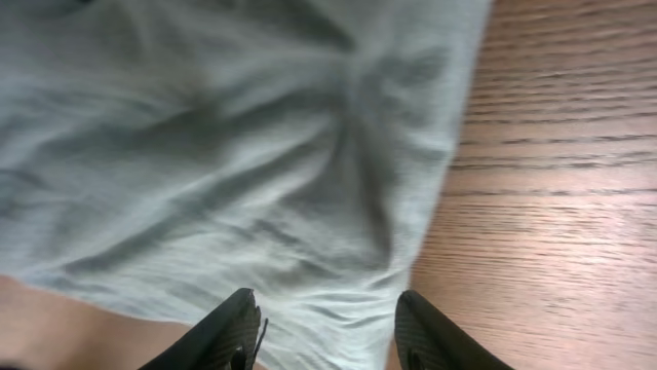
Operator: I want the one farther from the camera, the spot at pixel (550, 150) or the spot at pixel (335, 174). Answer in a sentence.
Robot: I'd go with the spot at pixel (335, 174).
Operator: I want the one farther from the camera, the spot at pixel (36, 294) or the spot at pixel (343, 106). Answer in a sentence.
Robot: I'd go with the spot at pixel (36, 294).
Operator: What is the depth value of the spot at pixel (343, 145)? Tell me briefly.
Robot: Roughly 11.5 cm from the viewpoint.
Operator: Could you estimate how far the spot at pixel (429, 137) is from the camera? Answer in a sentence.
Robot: The depth is 10.6 cm.
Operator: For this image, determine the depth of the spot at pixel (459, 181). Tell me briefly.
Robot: Somewhere near 11.4 cm.
